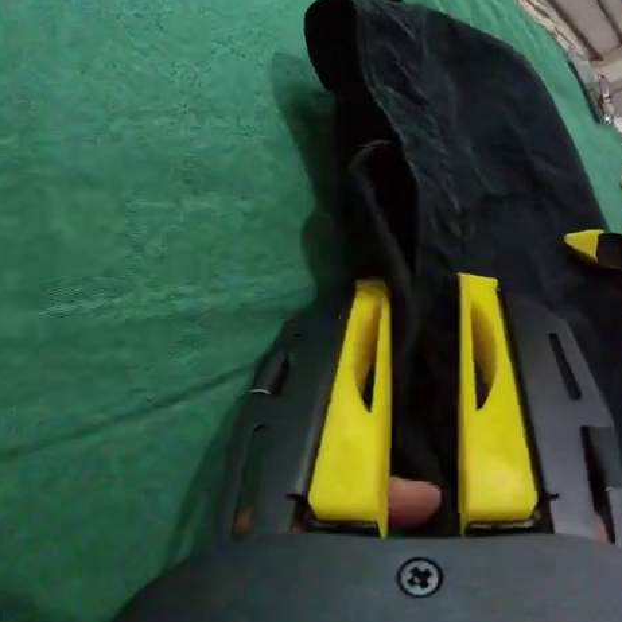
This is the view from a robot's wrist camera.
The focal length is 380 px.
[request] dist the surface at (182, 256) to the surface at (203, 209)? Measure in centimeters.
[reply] 2.1 centimeters
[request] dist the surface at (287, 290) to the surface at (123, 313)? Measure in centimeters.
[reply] 6.4 centimeters
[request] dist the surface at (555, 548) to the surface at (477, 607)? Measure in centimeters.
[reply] 1.6 centimeters
